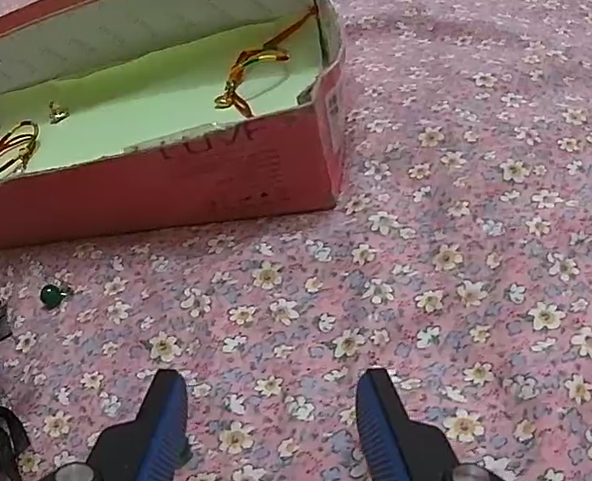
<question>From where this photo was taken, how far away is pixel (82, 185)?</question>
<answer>20.3 centimeters</answer>
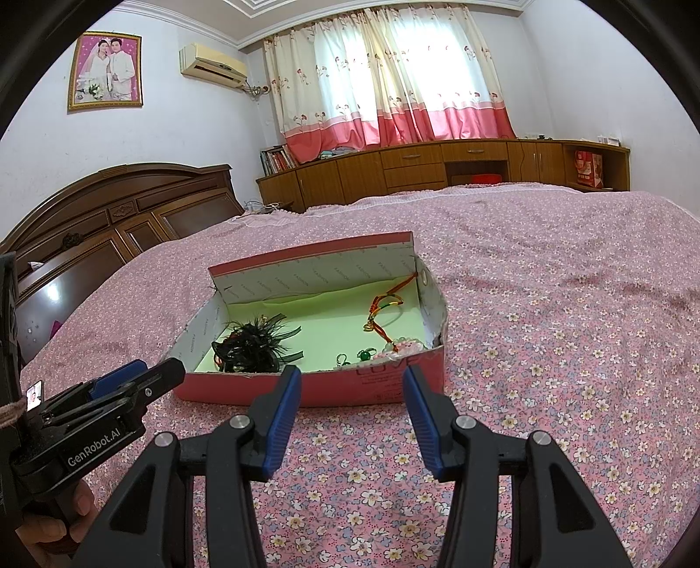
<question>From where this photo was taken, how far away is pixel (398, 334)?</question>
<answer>26.6 centimeters</answer>
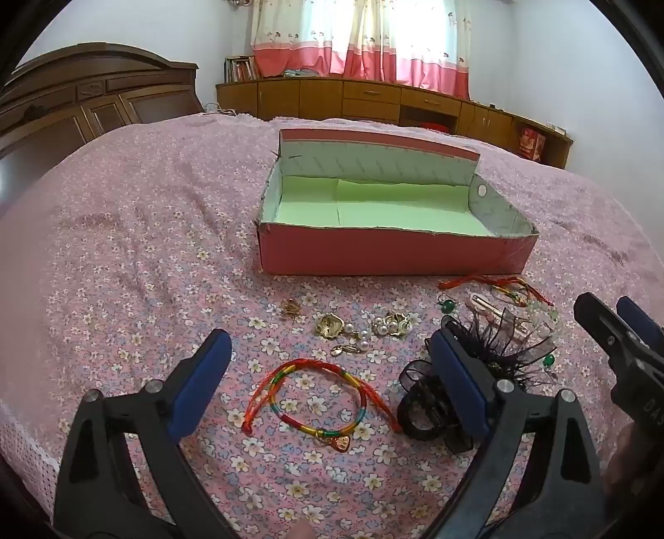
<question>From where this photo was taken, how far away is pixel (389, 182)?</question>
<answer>29.5 centimeters</answer>
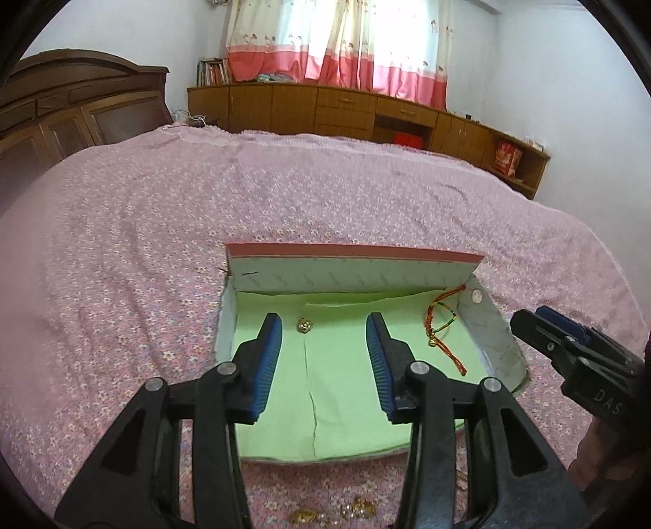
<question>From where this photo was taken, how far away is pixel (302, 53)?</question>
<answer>168.4 centimeters</answer>
